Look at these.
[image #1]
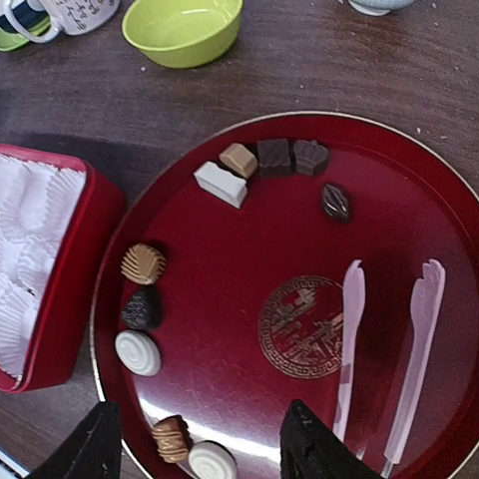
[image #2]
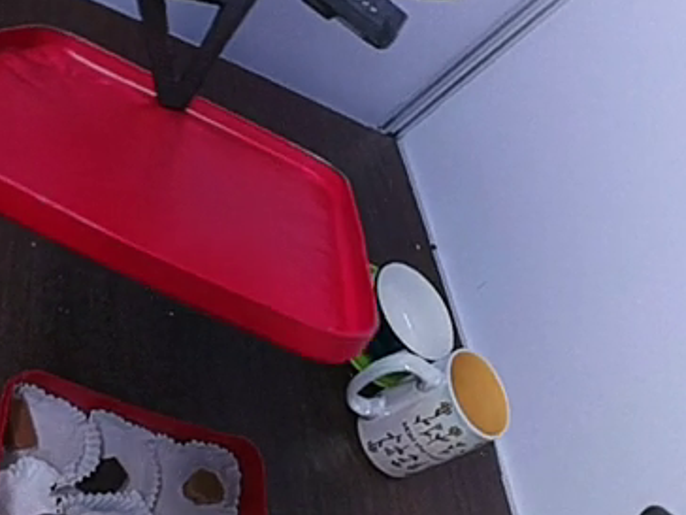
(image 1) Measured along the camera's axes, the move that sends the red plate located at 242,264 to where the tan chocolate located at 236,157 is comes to 0.5 cm to the left, 7.6 cm up and 0.1 cm back.
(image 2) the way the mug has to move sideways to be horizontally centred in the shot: left.
